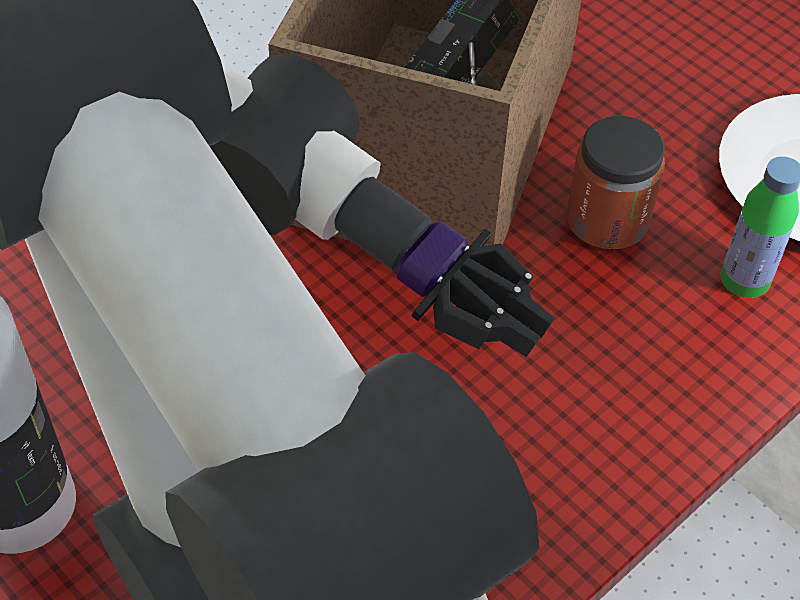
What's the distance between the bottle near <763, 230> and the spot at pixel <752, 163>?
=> ~0.2 m
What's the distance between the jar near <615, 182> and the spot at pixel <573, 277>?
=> ~0.1 m
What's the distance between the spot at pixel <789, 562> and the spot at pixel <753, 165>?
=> ~1.0 m
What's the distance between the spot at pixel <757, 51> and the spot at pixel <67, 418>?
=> ~0.8 m
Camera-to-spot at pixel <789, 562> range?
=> That's 2.0 m.
